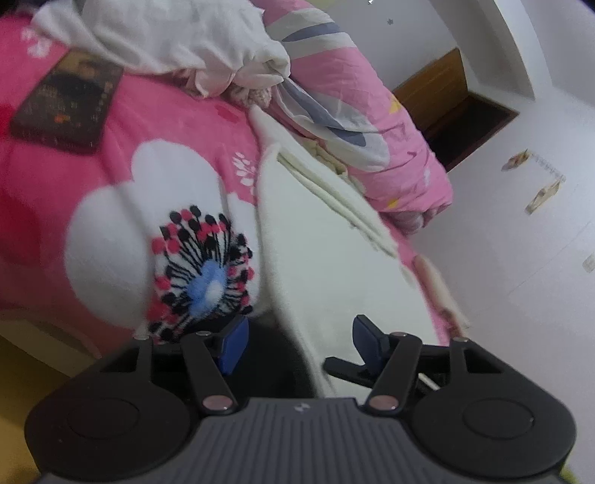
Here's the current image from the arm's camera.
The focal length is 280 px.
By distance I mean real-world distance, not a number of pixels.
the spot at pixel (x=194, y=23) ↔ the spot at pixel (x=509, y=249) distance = 196.7 centimetres
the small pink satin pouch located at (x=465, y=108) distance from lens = not visible
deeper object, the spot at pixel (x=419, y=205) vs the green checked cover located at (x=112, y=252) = no green checked cover in view
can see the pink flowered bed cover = true
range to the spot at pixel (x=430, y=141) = 259.8 centimetres
